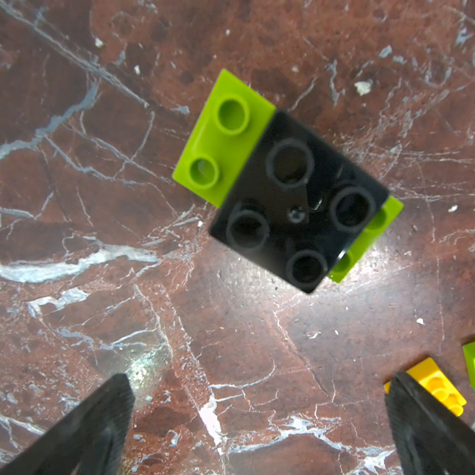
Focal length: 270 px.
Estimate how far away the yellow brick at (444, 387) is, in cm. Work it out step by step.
Actual span ≈ 3.5 cm
Edge pixels: (418, 364), (464, 405)
Span in the image = √((464 − 418)² + (405 − 364)²) = 62 px
Depth = focal length × actual span ÷ span in the image = 270 × 3.5 ÷ 62 = 15.2 cm
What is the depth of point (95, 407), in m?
0.078
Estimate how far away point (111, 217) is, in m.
0.126
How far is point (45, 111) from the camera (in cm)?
11.0
